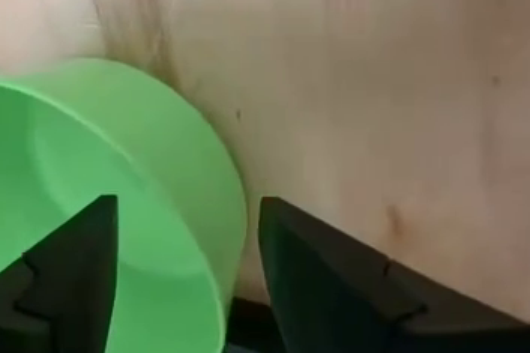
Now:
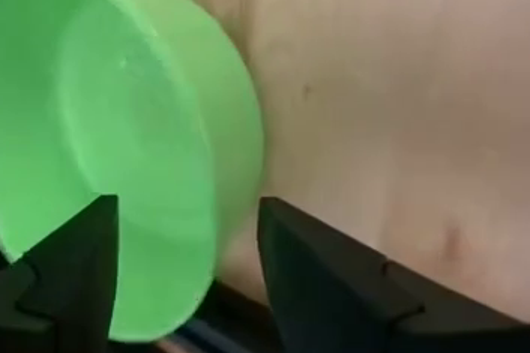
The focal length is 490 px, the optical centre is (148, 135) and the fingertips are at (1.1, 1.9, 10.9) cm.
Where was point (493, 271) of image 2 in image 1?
[435, 239]
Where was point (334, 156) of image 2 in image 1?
[281, 164]
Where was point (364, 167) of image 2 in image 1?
[309, 169]
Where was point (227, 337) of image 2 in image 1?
[238, 345]
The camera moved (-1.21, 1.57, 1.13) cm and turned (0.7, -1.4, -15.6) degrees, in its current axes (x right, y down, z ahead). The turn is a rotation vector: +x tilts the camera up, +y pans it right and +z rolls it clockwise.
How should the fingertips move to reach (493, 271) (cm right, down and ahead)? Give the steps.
In image 1: (435, 239)
Lens distortion: small
Corrected for the turn = (435, 239) rotated by (-0.7, 1.4, 15.6) degrees = (412, 323)
Shift in x = 412 - 493 = -81 px
Pixels from centre = 412 - 148 = 264 px
Depth = (focal length · move right - pixels from centre · move ahead) / shift = (490 · (-1.21) - 264 · 1.13) / (-81) = (-592.9 - 298.32) / (-81) = -891.22 / (-81) = 11.0 cm
Right of the camera ≈ 7.9 cm
Down from the camera ≈ 3.1 cm
From the fingertips = (right, down, depth) - fingertips = (7.9, 3.1, 11.0) - (1.1, 1.9, 10.9) = (6.8, 1.2, 0.1) cm
Would closing now pinch that exact spot? no
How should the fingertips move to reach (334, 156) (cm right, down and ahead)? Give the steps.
In image 1: (281, 164)
Lens distortion: small
Corrected for the turn = (281, 164) rotated by (-0.7, 1.4, 15.6) degrees = (280, 207)
Shift in x = 280 - 334 = -54 px
Pixels from centre = 280 - 148 = 132 px
Depth = (focal length · move right - pixels from centre · move ahead) / shift = (490 · (-1.21) - 132 · 1.13) / (-54) = (-592.9 - 149.16) / (-54) = -742.06 / (-54) = 13.7 cm
Right of the camera = (x - centre x) · depth / focal length = (334 - 148) · 13.7 / 490 = 5.2 cm
Down from the camera = (y - centre y) · depth / focal length = (156 - 135) · 13.7 / 490 = 0.6 cm
From the fingertips = (right, down, depth) - fingertips = (5.2, 0.6, 13.7) - (1.1, 1.9, 10.9) = (4.1, -1.3, 2.8) cm
Would closing now pinch that exact spot? no
